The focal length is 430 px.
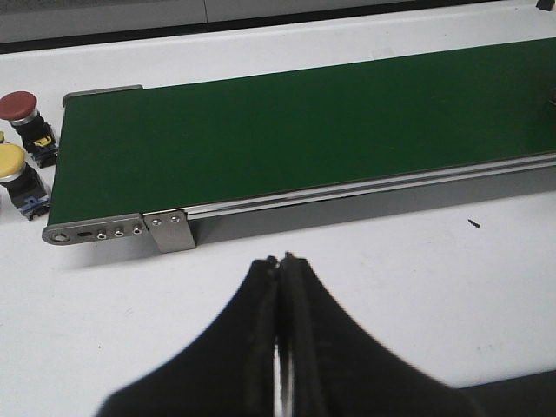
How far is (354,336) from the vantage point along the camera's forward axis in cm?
7.4

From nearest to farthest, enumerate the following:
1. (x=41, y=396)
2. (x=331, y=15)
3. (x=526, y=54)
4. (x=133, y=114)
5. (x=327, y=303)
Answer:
1. (x=327, y=303)
2. (x=41, y=396)
3. (x=133, y=114)
4. (x=526, y=54)
5. (x=331, y=15)

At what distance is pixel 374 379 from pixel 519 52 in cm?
51.9

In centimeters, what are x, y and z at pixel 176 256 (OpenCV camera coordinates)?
(-9.9, 6.4, 41.7)

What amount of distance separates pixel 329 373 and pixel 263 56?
56.2cm

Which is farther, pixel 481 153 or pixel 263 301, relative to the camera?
pixel 481 153

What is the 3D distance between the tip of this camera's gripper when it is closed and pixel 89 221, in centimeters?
28.4

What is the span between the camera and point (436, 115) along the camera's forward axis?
1.381 ft

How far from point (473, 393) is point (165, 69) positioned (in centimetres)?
49.4

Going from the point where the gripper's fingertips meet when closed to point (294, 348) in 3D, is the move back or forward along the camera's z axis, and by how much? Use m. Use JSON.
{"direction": "back", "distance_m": 0.038}

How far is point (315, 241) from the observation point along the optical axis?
0.427 meters

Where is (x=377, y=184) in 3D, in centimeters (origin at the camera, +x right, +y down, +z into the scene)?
(8.8, -0.6, 38.1)

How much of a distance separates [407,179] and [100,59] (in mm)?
435

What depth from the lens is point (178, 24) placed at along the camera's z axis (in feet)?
1.985

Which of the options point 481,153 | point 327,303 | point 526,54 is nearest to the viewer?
point 327,303

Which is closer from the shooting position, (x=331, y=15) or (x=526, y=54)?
(x=526, y=54)

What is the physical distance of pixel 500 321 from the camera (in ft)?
1.255

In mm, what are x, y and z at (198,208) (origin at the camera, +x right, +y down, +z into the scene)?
(-69, 15, 366)

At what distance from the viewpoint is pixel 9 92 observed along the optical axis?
542 millimetres

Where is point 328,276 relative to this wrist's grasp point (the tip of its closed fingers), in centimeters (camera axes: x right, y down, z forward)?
(4.8, 4.8, 28.9)

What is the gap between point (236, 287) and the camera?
400 mm

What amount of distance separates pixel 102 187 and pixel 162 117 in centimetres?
9.2

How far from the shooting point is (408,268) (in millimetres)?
410

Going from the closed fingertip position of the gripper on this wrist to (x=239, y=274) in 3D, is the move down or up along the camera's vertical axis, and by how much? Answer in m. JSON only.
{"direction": "down", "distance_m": 0.046}

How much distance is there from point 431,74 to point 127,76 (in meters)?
0.373

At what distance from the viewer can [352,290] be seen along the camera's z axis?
0.398 metres

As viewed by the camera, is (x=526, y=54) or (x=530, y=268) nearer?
(x=530, y=268)
